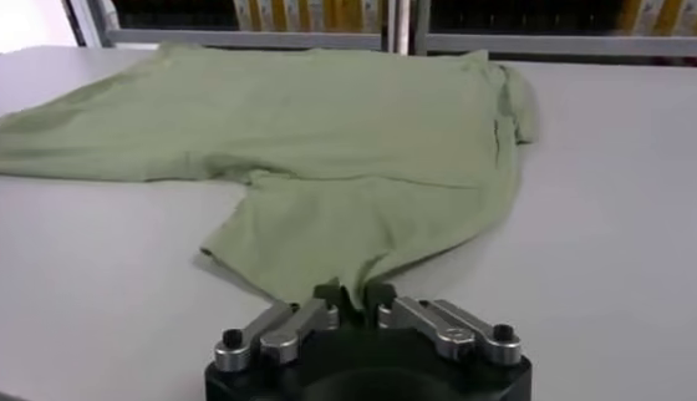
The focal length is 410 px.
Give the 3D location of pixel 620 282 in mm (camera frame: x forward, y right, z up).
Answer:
(252, 166, -50)

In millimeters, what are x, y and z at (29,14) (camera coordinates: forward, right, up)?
(2151, -1685, 980)

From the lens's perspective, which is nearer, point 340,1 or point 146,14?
point 340,1

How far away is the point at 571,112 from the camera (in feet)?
1.49

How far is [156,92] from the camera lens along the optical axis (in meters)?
0.56

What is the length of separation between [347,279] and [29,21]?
275.3 cm

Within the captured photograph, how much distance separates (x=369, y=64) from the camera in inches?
23.42

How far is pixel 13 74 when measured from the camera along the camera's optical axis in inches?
26.42

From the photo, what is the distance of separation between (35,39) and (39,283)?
264.9 centimetres

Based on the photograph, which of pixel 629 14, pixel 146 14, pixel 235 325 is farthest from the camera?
pixel 146 14

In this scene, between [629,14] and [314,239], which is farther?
[629,14]

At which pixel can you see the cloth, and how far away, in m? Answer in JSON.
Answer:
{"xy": [352, 145], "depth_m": 0.402}

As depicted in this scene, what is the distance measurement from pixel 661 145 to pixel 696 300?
20.9 centimetres

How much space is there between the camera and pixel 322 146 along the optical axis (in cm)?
40.0

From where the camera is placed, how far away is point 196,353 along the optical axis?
0.22 metres

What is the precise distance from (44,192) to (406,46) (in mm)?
825

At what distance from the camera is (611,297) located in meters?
0.24

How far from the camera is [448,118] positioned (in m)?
0.44
